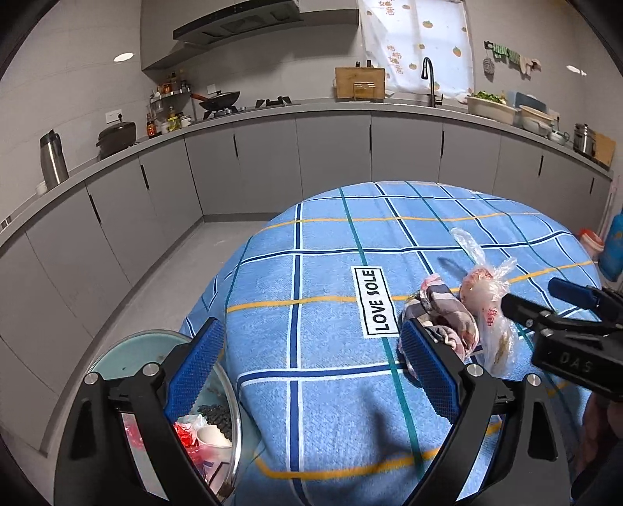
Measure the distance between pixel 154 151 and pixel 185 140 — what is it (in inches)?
12.30

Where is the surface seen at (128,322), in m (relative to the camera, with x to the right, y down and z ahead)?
(-0.966, 0.353, 0.960)

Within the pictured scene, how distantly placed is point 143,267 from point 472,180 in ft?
6.775

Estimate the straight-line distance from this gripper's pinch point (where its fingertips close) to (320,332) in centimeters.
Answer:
7.6

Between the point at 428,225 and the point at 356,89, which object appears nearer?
the point at 428,225

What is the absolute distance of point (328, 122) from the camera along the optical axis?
3.939 feet

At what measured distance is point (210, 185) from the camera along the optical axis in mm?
1569

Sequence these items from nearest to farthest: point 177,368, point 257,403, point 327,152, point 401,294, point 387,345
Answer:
point 177,368, point 257,403, point 387,345, point 401,294, point 327,152

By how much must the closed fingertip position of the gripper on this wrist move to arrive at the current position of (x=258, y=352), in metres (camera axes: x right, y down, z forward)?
(-0.045, 0.046, 0.056)

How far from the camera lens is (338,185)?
1425 mm

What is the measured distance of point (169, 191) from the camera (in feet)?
4.328

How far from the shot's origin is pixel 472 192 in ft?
1.448

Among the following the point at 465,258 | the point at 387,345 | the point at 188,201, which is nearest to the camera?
the point at 387,345

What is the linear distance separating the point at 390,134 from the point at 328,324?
1.291 m

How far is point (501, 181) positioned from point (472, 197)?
120.4cm

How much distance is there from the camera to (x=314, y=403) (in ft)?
0.477

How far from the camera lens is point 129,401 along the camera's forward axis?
1.91 inches

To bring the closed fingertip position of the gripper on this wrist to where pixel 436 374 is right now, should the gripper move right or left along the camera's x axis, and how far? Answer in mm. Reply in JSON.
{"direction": "right", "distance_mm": 47}

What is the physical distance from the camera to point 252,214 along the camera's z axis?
1663 mm

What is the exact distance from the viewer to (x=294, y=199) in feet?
5.051

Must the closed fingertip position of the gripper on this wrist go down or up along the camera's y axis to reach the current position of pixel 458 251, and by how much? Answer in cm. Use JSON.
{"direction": "up", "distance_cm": 4.1}

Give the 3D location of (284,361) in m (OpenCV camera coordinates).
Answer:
(-0.022, 0.083, 0.177)

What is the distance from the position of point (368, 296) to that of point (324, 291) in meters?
0.045

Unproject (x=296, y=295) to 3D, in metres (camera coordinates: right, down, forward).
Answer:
(-0.016, 0.040, 0.238)

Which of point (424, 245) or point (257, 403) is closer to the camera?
point (257, 403)

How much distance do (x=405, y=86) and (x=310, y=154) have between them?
3.270 ft

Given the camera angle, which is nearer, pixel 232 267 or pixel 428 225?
pixel 232 267
